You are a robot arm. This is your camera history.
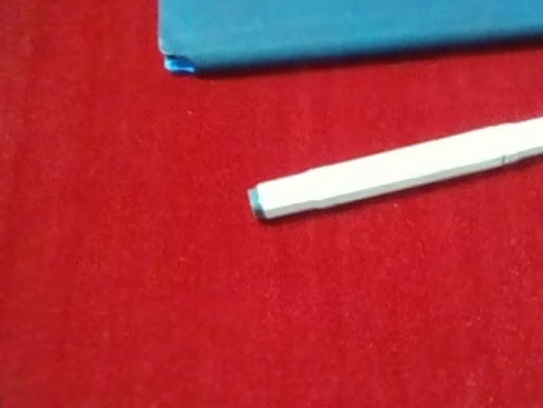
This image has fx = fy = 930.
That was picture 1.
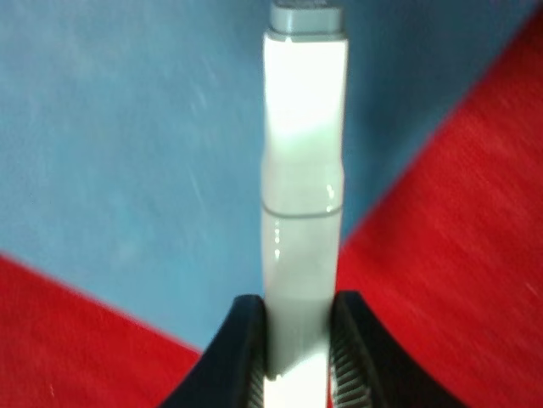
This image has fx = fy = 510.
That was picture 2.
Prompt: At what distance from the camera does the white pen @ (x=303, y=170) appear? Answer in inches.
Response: 3.8 inches

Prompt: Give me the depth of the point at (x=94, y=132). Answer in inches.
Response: 7.7 inches

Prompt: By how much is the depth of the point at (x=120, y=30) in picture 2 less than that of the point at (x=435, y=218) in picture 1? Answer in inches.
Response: 9.2 inches

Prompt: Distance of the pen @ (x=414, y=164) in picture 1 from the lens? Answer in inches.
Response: 16.3 inches

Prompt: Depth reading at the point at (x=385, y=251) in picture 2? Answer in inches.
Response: 8.9 inches

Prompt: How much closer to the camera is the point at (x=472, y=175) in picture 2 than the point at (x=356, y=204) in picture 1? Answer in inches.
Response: 8.4 inches

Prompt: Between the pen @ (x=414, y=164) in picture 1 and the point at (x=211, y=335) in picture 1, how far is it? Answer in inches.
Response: 4.6 inches

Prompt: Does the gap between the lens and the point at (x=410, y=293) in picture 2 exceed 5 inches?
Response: yes

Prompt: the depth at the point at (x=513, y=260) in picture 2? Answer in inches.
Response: 8.7 inches

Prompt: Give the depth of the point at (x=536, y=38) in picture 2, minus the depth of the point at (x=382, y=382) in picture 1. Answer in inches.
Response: -7.9 inches

